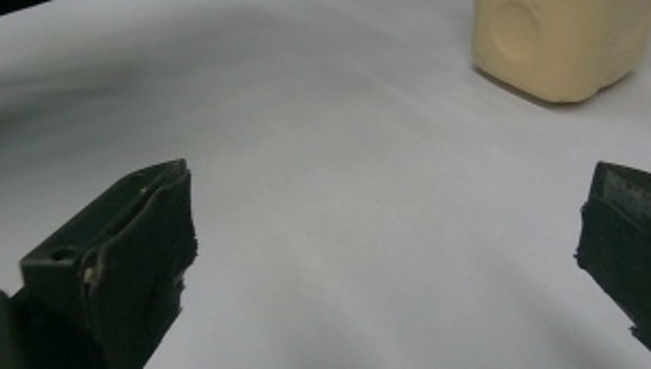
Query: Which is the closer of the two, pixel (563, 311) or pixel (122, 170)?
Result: Pixel (563, 311).
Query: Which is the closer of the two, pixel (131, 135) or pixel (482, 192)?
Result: Pixel (482, 192).
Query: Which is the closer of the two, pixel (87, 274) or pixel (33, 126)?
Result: Pixel (87, 274).
